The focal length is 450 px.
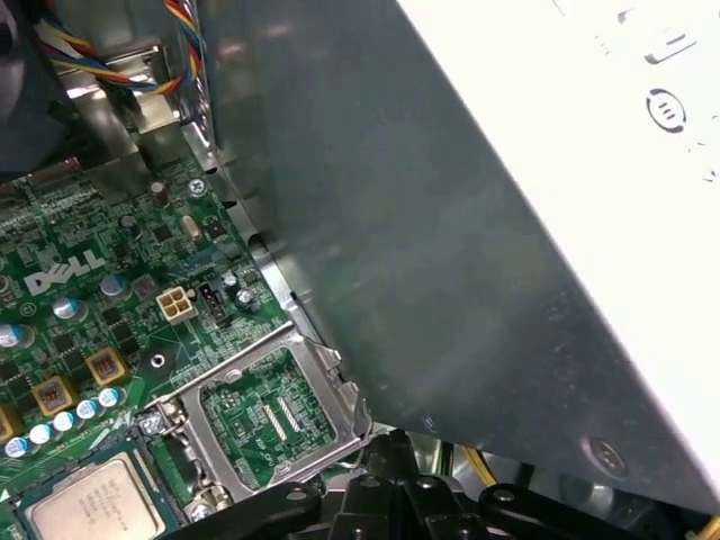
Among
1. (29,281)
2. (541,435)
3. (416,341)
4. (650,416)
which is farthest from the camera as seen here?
(29,281)

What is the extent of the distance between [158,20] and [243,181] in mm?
58

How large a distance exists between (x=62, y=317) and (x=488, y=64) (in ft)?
0.536

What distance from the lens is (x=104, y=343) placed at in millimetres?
162

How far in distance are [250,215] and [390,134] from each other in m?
0.137

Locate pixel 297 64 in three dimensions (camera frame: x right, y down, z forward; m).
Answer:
(-0.012, -0.039, 0.082)

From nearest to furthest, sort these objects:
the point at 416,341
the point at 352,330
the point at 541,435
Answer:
the point at 541,435
the point at 416,341
the point at 352,330

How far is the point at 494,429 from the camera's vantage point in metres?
0.084

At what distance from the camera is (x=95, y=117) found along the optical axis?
0.149 meters

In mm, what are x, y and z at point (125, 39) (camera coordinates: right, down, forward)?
(-77, -77, 144)

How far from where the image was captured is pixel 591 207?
51 mm

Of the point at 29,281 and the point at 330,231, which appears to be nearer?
the point at 330,231

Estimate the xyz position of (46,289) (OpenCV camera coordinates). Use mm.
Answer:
(-115, 5, 162)

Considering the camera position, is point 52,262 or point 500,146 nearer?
point 500,146

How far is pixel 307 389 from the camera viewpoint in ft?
0.575

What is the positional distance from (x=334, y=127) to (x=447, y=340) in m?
0.045

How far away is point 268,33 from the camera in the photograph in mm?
87

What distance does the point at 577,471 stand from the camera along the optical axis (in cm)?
6.6

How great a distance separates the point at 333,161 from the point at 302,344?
0.105 m

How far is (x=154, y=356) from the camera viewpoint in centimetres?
16.5

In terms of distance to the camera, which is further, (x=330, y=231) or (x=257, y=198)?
(x=257, y=198)

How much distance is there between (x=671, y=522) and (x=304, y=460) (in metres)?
0.173

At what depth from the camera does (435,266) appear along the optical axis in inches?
2.91
